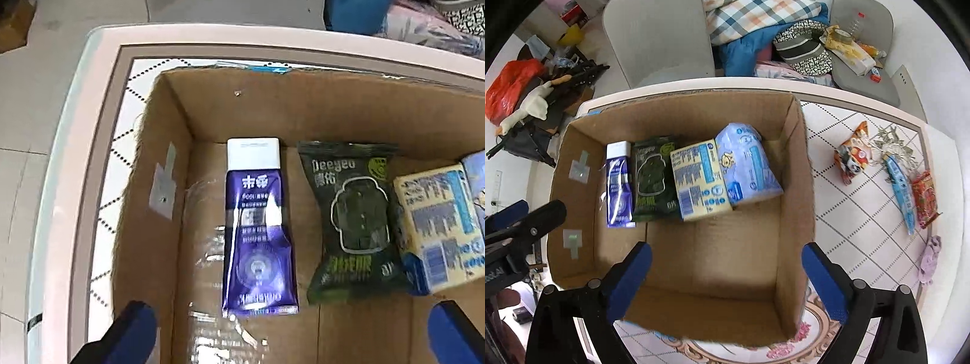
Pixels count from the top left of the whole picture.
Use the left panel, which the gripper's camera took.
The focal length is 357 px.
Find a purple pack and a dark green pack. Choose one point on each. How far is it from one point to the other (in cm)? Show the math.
Purple pack: at (256, 231), depth ~ 27.5 cm
Dark green pack: at (354, 222), depth ~ 25.7 cm
Gap across the image ~ 7.3 cm
Depth gap = 27.5 - 25.7 = 1.8 cm
Straight-line distance = sqrt(gap across the image**2 + depth gap**2) = sqrt(7.3**2 + 1.8**2) = 7.5 cm
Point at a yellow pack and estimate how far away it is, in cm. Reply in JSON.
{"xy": [442, 237], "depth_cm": 25.1}
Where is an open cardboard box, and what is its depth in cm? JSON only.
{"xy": [148, 213], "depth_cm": 22.3}
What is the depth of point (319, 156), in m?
0.28
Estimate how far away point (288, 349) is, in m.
0.27
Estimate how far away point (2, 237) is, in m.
0.97
